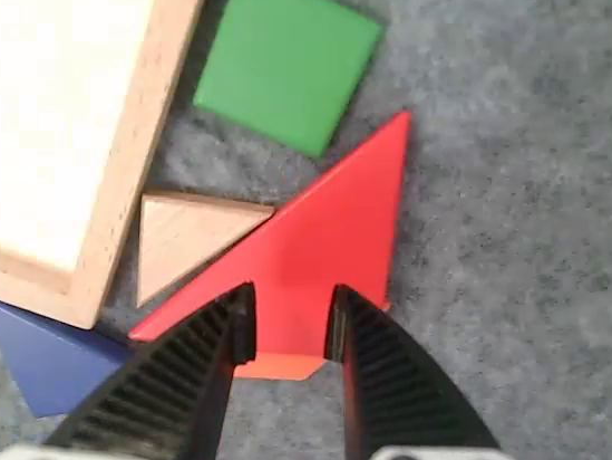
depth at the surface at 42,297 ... 14.3 cm
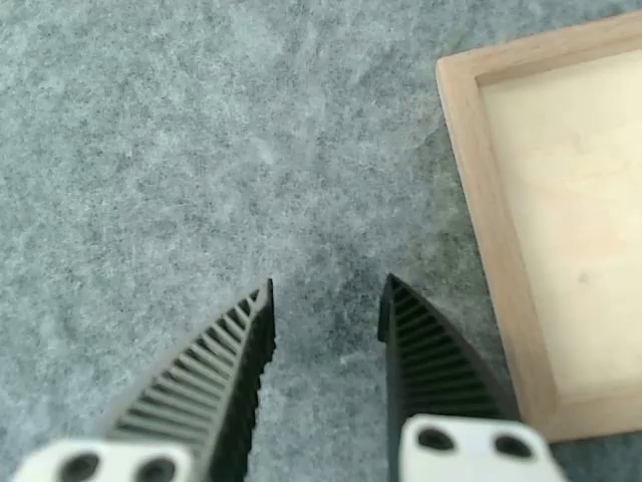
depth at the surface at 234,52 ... 18.2 cm
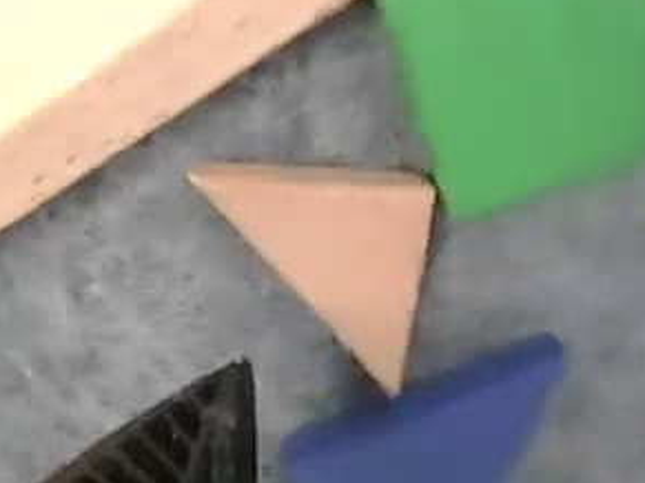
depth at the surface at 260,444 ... 16.6 cm
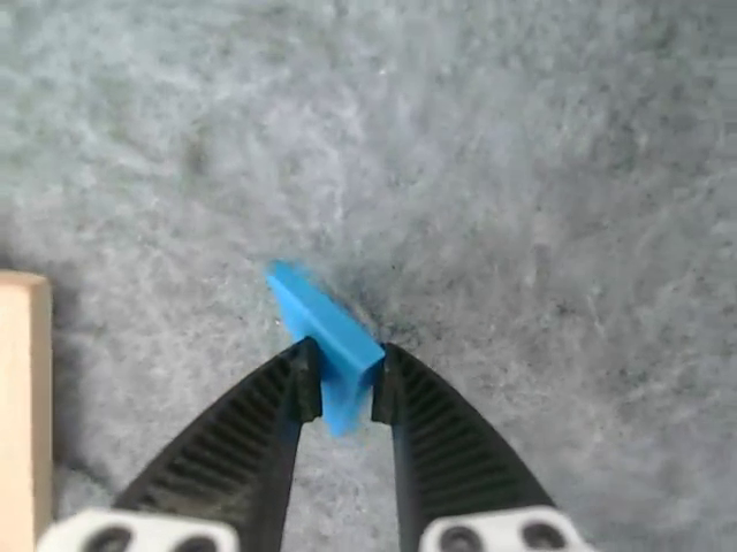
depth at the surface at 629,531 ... 14.4 cm
